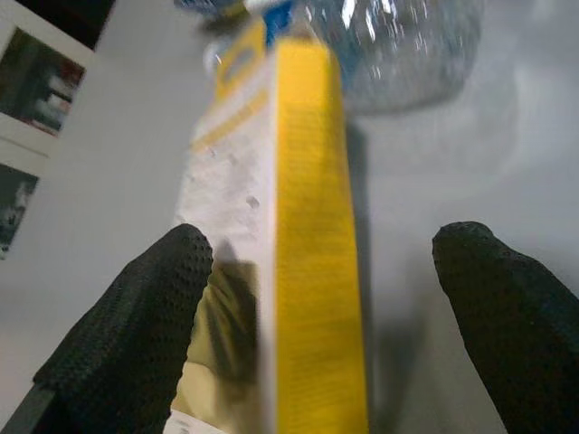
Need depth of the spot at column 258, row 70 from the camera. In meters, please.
0.128
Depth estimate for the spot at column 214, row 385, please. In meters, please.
0.109
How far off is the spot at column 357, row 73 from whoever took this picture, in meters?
0.140
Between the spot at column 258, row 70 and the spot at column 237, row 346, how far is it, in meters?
0.091
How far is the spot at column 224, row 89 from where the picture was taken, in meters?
0.168
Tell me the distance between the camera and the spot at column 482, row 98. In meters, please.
0.115
